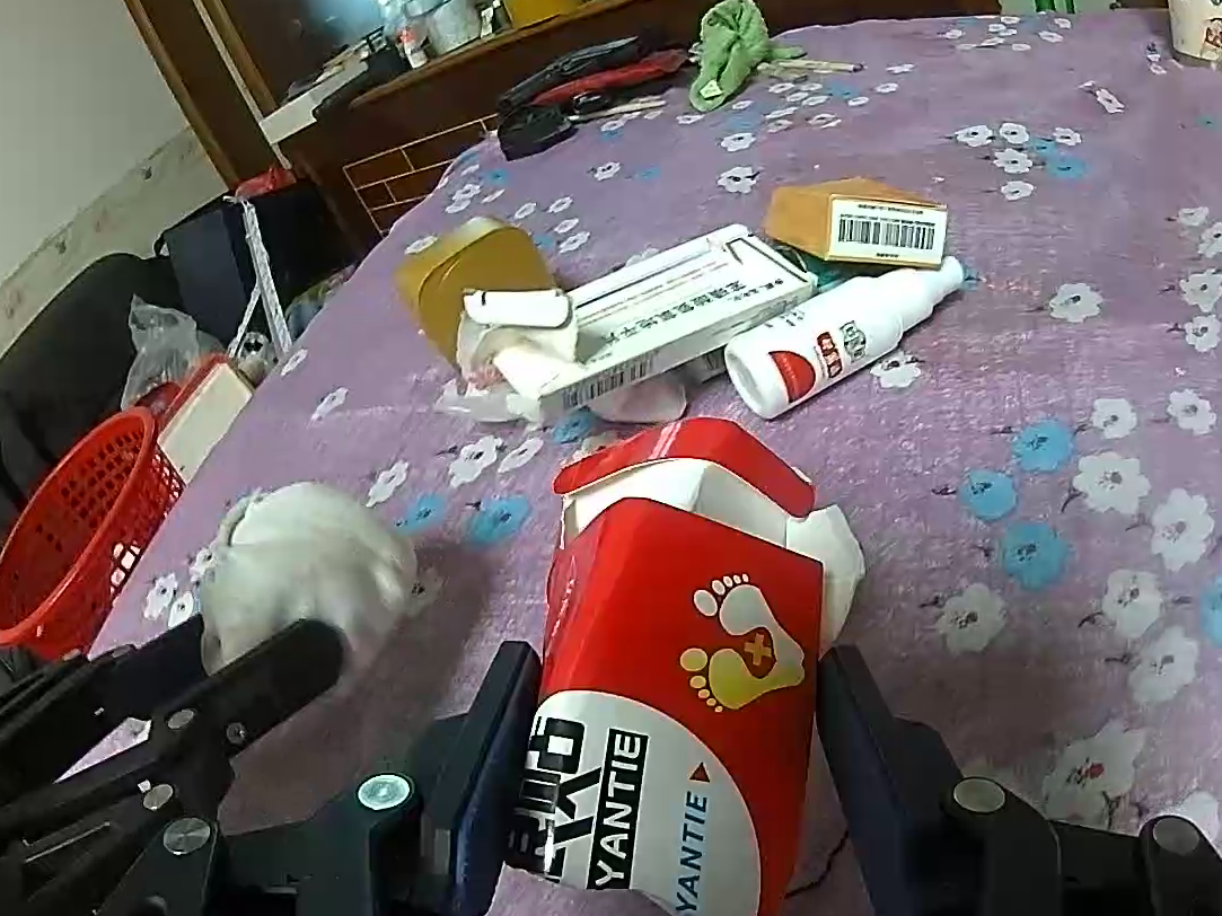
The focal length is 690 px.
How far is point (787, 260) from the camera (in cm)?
27.0
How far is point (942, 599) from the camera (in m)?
0.176
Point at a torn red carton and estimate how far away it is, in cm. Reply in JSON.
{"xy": [702, 584], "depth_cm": 11.0}
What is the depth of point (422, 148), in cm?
101.4
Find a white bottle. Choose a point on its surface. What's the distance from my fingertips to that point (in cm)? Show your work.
Where the fingertips would meet: pixel (681, 671), depth ~ 12.9 cm
White bottle: pixel (834, 334), depth ~ 22.6 cm
Ahead = object depth - fingertip depth = 22.6 - 12.9 = 9.7 cm
Right of the fingertips ~ 5.2 cm
Down from the fingertips ~ -8.6 cm
Total distance = sqrt(ahead**2 + right**2 + down**2) = sqrt(9.7**2 + 5.2**2 + (-8.6)**2) = 14.0 cm
